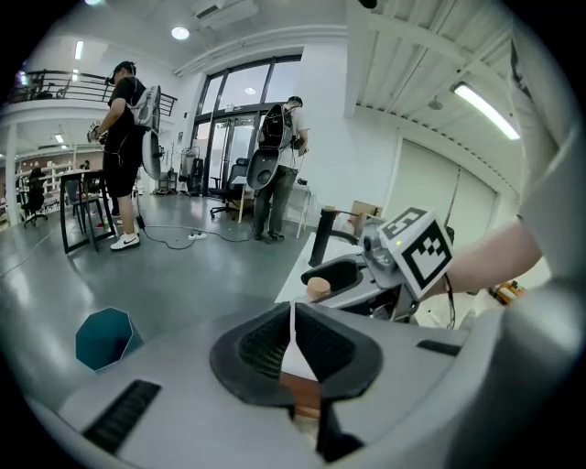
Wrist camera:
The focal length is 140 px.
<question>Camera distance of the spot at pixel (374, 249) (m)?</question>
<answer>0.17</answer>
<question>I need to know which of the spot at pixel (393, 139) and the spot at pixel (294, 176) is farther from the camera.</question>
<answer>spot at pixel (393, 139)</answer>
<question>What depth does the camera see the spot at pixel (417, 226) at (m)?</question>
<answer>0.11</answer>
